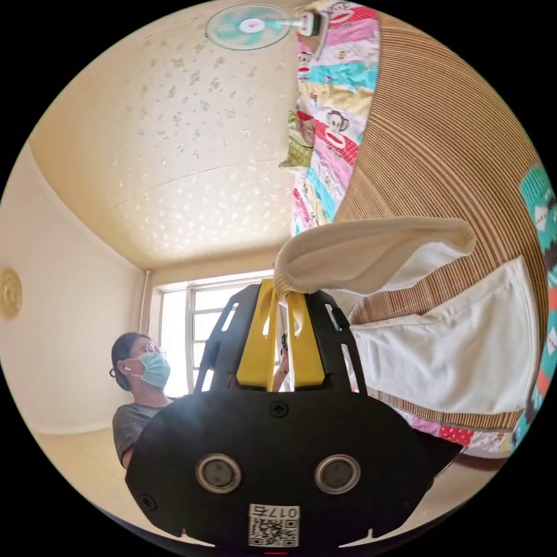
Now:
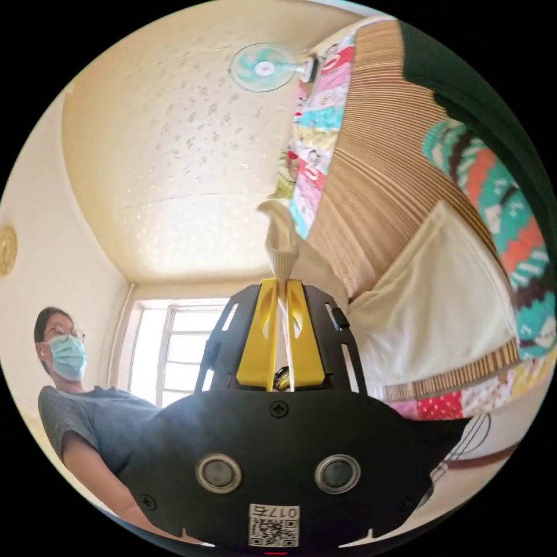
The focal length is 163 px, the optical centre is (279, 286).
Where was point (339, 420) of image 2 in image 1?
on the gripper
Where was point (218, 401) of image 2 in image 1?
on the gripper
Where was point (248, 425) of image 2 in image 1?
on the gripper
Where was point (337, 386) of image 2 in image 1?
on the gripper
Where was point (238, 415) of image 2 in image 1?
on the gripper
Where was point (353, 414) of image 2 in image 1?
on the gripper
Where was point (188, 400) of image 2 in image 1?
on the gripper
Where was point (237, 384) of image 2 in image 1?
on the gripper
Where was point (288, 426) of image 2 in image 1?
on the gripper
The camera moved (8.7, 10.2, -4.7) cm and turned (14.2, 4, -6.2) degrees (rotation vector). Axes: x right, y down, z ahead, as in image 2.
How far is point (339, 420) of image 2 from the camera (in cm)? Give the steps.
In image 1: it moves with the camera, so can't triangulate
Estimated depth ~ 4.1 cm
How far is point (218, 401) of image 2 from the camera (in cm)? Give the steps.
In image 1: it moves with the camera, so can't triangulate
Estimated depth ~ 4.6 cm
